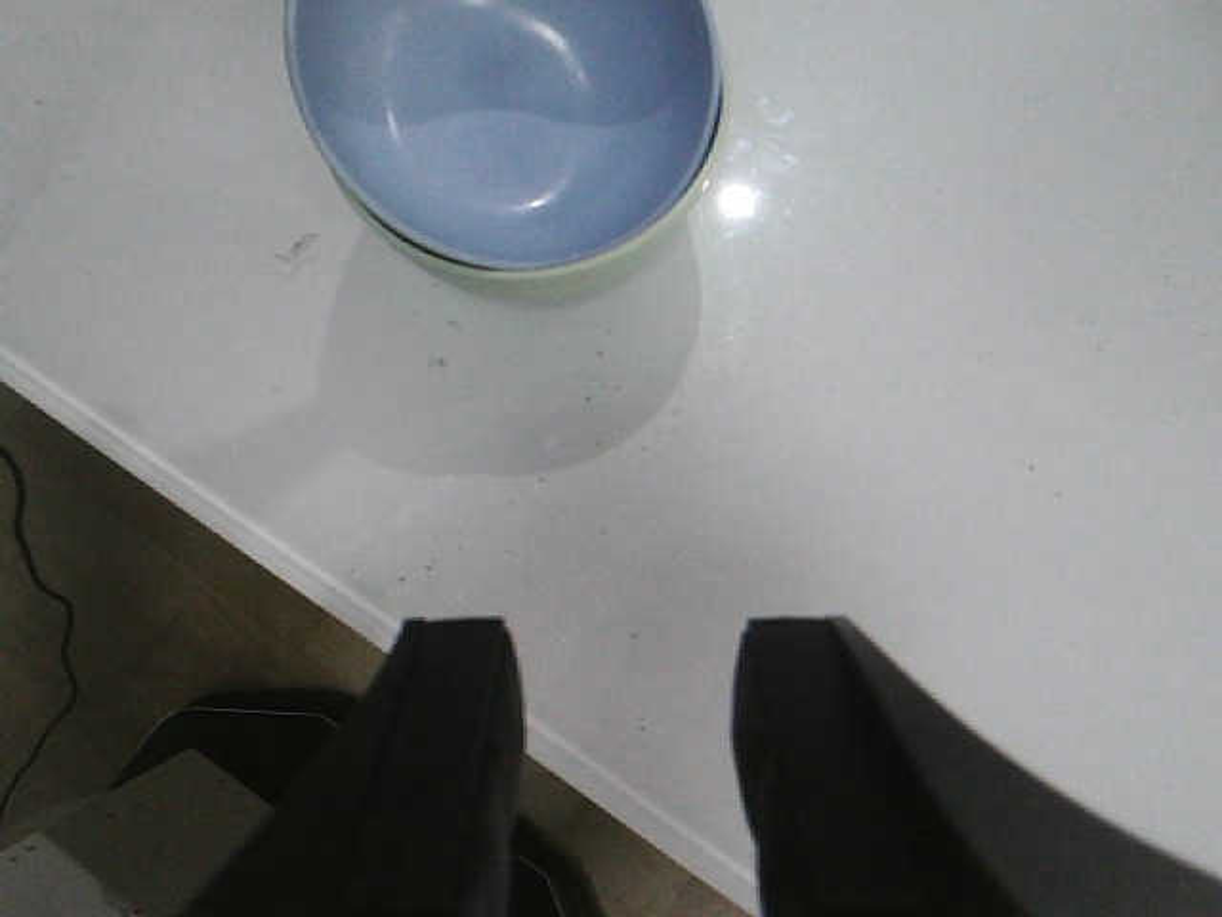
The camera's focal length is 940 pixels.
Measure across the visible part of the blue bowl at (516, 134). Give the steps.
Physical span ≈ 12.6 cm
Edges: (312, 135), (713, 135)
Apparent span = 713 - 312 = 401 px
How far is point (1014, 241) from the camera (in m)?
0.35
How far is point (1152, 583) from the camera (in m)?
0.31
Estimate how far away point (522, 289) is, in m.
0.31
